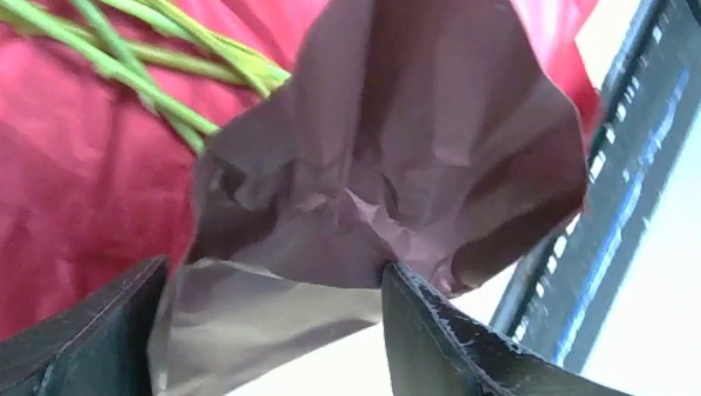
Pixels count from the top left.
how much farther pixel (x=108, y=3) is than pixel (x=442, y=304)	0.066 metres
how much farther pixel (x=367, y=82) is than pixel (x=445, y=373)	0.041 metres
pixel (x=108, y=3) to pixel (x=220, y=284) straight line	0.103 metres
